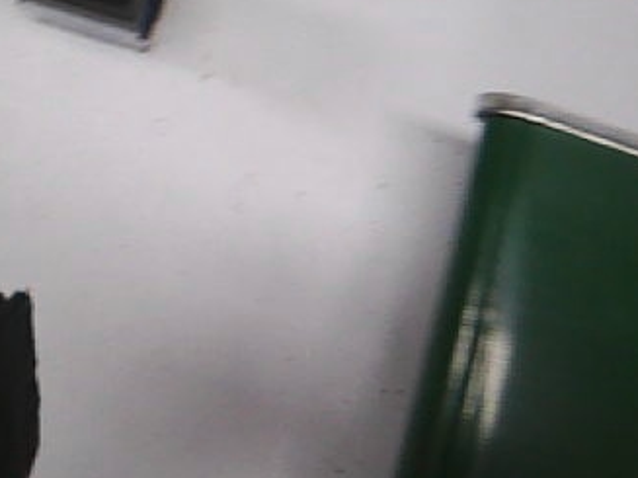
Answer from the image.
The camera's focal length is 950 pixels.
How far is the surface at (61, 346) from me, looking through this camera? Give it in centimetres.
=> 27.4 centimetres.
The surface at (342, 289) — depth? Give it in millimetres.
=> 281 millimetres.
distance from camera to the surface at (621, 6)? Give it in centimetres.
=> 29.5 centimetres.
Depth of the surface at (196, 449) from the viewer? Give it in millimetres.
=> 276 millimetres.
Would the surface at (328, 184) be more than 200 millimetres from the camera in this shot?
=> Yes.
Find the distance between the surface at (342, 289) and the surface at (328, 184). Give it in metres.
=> 0.031 metres.
